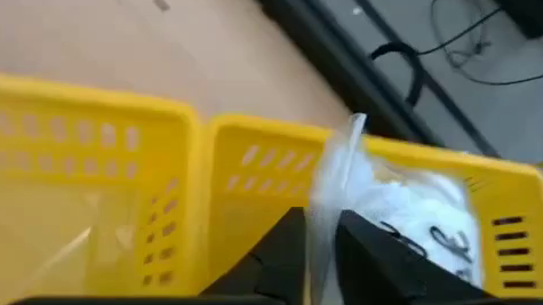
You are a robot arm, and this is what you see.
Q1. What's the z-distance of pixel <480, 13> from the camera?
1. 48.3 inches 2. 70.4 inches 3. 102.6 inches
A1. 2

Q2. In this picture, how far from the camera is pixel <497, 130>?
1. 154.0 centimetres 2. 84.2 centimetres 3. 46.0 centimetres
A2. 1

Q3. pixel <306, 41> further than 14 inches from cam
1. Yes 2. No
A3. 2

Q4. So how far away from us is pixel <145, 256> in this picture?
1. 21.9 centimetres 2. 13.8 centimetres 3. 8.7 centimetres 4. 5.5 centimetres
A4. 2

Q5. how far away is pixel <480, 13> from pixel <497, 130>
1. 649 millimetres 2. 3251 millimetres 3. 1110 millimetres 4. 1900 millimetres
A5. 1

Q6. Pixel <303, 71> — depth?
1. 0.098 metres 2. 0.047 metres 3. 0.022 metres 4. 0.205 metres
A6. 4

